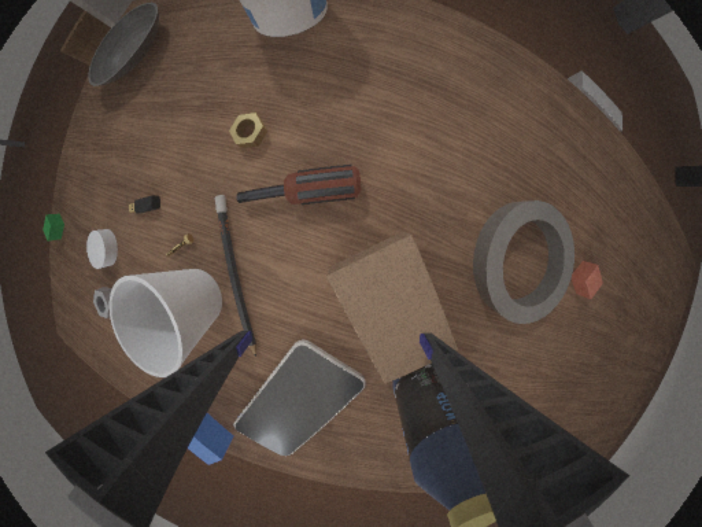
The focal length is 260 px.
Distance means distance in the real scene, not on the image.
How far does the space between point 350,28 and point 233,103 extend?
0.128 metres

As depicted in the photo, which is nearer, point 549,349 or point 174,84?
point 174,84

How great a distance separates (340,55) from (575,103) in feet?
0.876

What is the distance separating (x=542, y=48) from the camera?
0.724 m

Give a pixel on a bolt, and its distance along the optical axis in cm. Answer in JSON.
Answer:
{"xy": [178, 246], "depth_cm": 19.3}

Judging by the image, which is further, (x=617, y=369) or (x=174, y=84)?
(x=617, y=369)

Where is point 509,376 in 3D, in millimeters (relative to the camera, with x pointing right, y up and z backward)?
(174, -124, -224)

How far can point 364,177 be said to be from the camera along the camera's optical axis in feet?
0.624

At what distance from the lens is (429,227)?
0.646 feet

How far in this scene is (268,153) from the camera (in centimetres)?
18.6

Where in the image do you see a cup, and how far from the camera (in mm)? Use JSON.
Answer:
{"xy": [152, 321], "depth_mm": 167}

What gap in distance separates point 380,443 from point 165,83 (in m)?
0.460

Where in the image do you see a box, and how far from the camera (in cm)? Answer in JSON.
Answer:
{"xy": [391, 303], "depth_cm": 17.2}

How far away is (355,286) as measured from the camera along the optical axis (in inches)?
6.68

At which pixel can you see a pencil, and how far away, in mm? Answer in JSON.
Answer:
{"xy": [233, 268], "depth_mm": 195}

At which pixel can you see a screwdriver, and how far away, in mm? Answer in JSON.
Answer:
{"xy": [311, 185], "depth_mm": 168}

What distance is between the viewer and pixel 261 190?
0.577ft

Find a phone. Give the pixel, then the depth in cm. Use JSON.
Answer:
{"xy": [299, 398], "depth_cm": 21.6}

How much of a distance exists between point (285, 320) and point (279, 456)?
195 mm

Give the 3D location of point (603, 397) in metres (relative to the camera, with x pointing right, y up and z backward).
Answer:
(0.446, -0.236, -0.243)

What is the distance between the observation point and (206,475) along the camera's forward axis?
1.198 metres

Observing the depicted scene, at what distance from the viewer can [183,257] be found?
201 millimetres

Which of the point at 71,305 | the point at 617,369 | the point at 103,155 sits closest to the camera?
the point at 103,155
